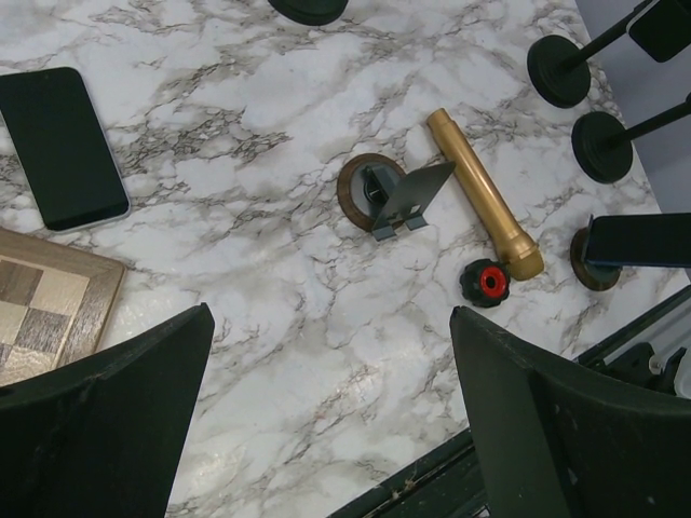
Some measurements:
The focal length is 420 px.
Will moving the gripper forward by 50 millimeters undershoot the chessboard near (58, 290) at the fingertips?
[A] No
[B] Yes
B
If the gripper's fingertips can travel only 260 millimeters, is the phone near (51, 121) within reach?
[A] No
[B] Yes
A
Up or down in the image: which way must the chessboard near (58, 290) move to reach the phone?
[A] down
[B] up
B
Select left or right: where is the gripper relative to the chessboard near (58, 290) in the picture?
[A] right
[B] left
A
